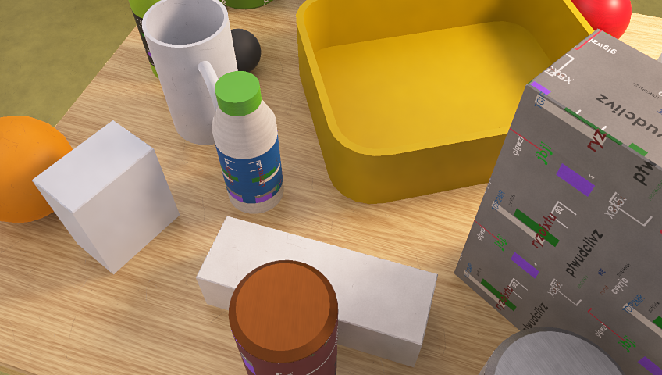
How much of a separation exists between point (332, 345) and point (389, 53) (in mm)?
364

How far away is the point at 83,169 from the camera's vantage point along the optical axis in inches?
14.92

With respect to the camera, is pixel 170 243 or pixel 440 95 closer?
pixel 170 243

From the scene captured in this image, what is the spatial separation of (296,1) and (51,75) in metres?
1.530

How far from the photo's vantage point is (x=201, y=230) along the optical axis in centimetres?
45.1

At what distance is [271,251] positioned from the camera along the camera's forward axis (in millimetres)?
390

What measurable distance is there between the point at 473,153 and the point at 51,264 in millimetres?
336

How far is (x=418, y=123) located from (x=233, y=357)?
261mm

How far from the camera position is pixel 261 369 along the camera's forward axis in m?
0.272

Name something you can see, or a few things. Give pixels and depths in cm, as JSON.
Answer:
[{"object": "block", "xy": [359, 281], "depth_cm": 37.7}, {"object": "bin", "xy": [422, 86], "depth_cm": 54.3}, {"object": "mug", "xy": [190, 60], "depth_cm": 42.5}, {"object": "box", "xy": [110, 195], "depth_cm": 38.0}]

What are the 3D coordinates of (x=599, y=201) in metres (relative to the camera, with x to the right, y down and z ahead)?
(0.131, 0.007, 0.276)

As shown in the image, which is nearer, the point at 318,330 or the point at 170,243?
the point at 318,330

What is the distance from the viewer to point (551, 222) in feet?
1.022

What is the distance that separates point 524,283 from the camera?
36.4 cm

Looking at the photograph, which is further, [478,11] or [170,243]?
[478,11]

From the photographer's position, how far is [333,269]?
382 millimetres

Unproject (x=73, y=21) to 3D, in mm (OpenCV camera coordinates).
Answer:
(-922, -595, 2026)

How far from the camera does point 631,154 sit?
9.71 inches
